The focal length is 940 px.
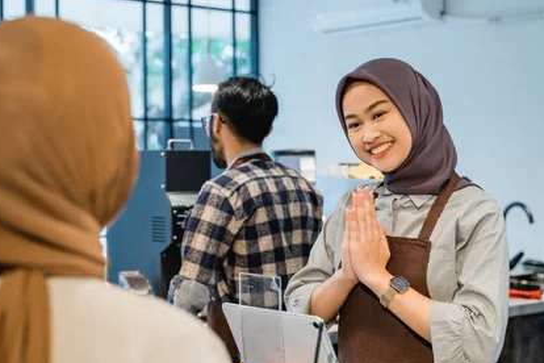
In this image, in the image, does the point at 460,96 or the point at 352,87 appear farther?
the point at 460,96

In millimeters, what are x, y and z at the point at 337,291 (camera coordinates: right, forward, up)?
(149, 2164, -252)

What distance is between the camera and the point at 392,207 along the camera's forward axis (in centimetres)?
224

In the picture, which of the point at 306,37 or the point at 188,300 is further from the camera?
the point at 306,37

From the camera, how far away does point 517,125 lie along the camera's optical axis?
7.25m

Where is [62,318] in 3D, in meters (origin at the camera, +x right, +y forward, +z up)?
(-0.20, 0.89, -0.13)

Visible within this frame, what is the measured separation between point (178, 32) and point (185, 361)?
888 centimetres

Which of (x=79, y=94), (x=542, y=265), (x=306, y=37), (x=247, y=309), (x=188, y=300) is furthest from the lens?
(x=306, y=37)

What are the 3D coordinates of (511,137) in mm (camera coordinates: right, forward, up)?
(1858, 7294, 341)

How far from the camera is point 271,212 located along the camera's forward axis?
2.95 metres

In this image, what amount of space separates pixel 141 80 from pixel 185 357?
8794 millimetres

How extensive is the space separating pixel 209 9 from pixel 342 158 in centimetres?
220

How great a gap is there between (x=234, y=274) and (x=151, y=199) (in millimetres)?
1931

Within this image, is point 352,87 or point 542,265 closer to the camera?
point 352,87

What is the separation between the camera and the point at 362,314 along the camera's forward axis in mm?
2169

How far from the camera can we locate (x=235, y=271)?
293 cm

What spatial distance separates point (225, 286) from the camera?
293 centimetres

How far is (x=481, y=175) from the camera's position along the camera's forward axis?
7.56 meters

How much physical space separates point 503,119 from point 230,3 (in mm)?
3597

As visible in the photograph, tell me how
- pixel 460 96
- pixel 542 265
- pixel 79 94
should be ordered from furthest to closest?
pixel 460 96
pixel 542 265
pixel 79 94

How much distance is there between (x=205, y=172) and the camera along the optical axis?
4.88m

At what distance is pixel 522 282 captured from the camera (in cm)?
453

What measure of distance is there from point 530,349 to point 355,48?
17.3ft
